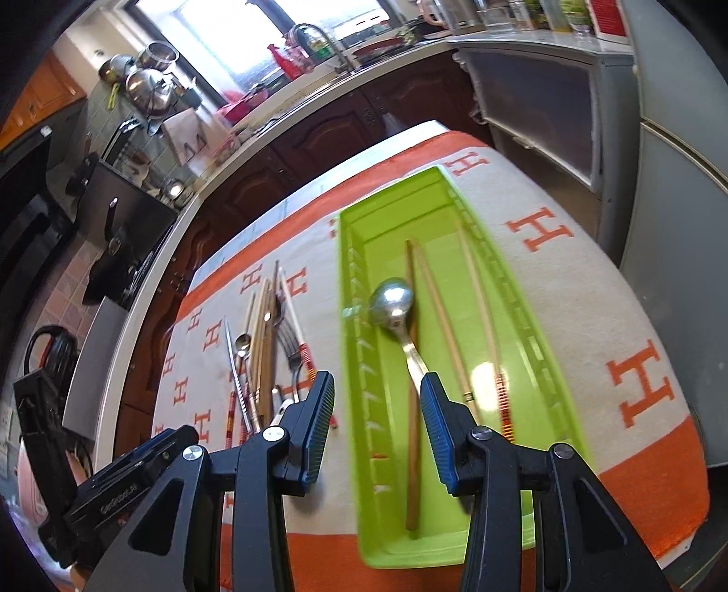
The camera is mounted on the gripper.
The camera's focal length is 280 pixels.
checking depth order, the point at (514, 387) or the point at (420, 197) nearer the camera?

the point at (514, 387)

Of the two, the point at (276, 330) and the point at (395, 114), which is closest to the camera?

The point at (276, 330) is nearer.

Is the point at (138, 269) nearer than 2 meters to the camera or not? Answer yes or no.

Yes

